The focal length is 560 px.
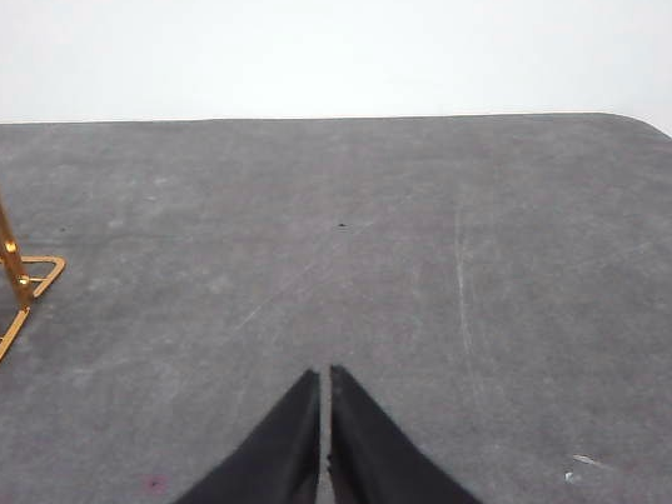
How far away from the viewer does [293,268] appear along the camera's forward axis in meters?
0.399

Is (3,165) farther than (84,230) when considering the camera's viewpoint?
Yes

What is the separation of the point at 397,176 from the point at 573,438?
319 mm

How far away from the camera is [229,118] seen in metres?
0.700

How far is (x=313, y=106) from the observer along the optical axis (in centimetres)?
69.4

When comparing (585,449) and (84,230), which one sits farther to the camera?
(84,230)

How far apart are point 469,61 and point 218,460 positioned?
56.1cm

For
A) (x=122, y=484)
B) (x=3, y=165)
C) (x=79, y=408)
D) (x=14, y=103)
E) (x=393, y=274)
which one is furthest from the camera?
(x=14, y=103)

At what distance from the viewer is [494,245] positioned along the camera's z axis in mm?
428

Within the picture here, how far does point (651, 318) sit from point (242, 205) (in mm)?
315

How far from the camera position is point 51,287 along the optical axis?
0.379m

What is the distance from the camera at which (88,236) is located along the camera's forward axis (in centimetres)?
43.9

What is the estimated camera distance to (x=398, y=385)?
0.983ft

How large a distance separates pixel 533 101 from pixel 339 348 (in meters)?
0.501

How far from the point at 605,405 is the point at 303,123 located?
0.495 m

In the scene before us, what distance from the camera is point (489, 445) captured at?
0.266 m

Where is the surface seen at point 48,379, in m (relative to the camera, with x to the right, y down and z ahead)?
(-0.155, 0.069, 0.303)

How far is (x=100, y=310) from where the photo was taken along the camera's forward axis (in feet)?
1.165

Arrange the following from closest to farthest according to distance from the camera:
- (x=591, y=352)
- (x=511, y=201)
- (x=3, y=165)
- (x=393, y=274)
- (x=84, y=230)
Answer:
(x=591, y=352)
(x=393, y=274)
(x=84, y=230)
(x=511, y=201)
(x=3, y=165)

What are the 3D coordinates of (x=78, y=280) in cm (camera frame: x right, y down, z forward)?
(-17.7, 2.0, 38.6)

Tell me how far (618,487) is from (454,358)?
0.099 meters

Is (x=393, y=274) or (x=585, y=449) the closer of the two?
(x=585, y=449)

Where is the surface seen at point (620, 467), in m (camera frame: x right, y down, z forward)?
(0.127, 0.096, 0.256)
